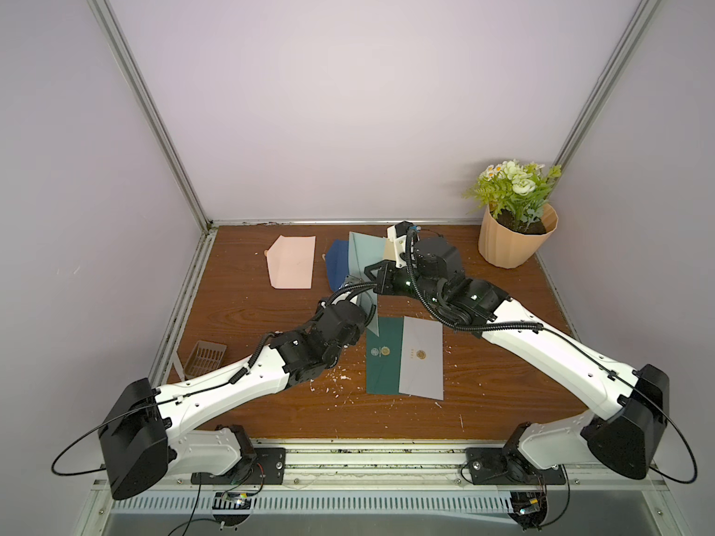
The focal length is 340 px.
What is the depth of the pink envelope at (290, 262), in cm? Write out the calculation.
Real size ≈ 15.4 cm
Edges: (267, 262), (314, 262)
Size in the image = 314 - 267 = 47 px
Distance from the camera = focal length * real size / size in the image = 340 * 15.4 / 47 = 111.4 cm
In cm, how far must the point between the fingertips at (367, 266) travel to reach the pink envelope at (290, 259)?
45.7
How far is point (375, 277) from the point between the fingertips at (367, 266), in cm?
4.3
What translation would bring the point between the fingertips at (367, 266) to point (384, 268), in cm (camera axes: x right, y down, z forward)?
2.6, -0.1, -9.8
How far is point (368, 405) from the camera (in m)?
0.835
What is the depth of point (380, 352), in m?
0.916
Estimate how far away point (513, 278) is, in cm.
108.3
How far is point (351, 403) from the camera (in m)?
0.837
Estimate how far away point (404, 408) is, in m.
0.832
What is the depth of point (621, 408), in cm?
41.1
